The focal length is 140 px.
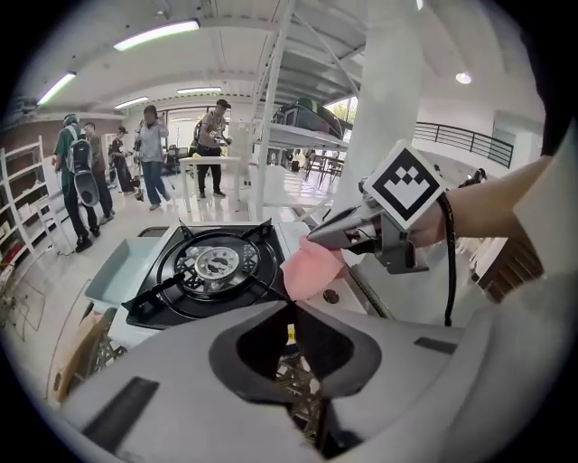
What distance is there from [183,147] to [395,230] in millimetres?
5716

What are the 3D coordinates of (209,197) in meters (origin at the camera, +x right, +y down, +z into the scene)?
(-1.545, -0.675, 2.379)

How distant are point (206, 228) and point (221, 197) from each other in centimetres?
257.5

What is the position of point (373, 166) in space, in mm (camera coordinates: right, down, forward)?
(382, -297, 523)

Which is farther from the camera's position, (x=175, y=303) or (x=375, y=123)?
(x=375, y=123)

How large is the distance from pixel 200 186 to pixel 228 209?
86.9cm

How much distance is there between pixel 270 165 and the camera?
2258 millimetres

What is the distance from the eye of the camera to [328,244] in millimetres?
194

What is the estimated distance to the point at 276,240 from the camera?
262 mm

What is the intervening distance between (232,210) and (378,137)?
6.822 ft

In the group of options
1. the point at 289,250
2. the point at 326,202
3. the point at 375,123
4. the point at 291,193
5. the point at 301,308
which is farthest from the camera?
the point at 291,193

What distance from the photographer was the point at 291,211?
6.502ft

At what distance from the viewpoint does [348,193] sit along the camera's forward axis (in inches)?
27.15

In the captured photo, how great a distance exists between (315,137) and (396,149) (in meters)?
0.714

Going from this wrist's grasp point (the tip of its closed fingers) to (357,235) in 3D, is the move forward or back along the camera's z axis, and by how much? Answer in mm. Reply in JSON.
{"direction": "forward", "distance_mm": 54}

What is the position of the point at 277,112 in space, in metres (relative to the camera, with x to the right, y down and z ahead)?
(-0.095, -0.984, 0.899)

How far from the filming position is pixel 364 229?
0.152 metres

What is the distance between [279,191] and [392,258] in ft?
3.184

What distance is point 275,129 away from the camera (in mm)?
583

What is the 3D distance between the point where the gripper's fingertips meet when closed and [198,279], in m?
0.142

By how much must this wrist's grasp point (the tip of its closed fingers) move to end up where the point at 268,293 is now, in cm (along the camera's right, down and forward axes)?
(-3.4, 2.4, 5.2)

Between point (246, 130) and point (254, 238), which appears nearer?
point (254, 238)

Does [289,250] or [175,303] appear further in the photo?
[289,250]

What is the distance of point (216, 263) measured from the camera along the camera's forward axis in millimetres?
198

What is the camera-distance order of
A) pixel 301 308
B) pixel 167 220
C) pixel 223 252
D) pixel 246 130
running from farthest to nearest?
pixel 246 130
pixel 167 220
pixel 223 252
pixel 301 308

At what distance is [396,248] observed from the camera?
0.449ft

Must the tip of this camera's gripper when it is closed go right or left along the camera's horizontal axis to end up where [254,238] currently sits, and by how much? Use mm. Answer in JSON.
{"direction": "left", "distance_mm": 76}
